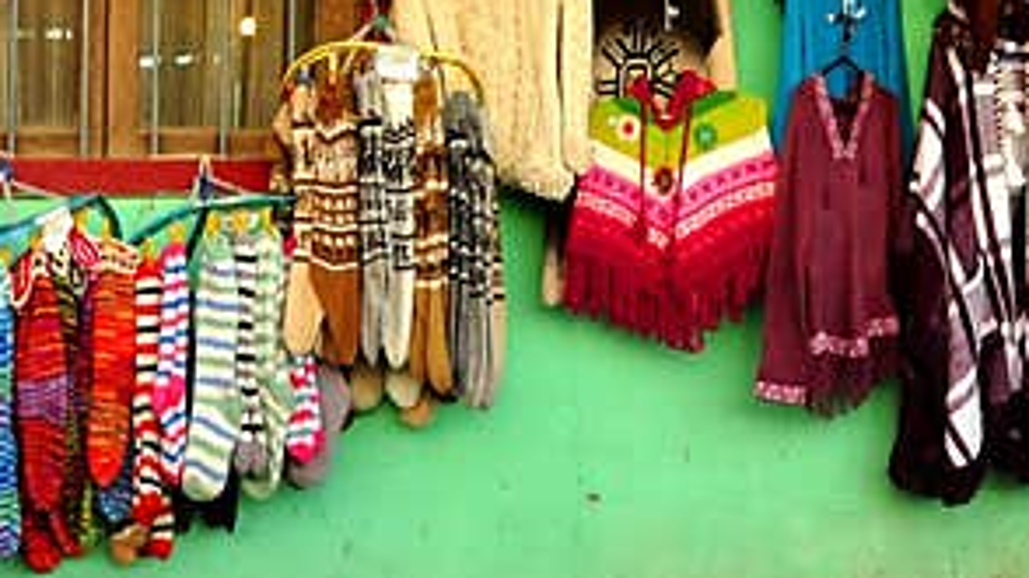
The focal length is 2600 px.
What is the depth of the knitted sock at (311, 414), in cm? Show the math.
Opposite edges: (313, 356), (309, 487)
Real size ≈ 31.5 cm
Size in pixels = √((313 - 309)² + (487 - 356)²) = 131 px
Depth = focal length · real size / size in pixels = 2600 · 31.5 / 131 = 625.2 cm
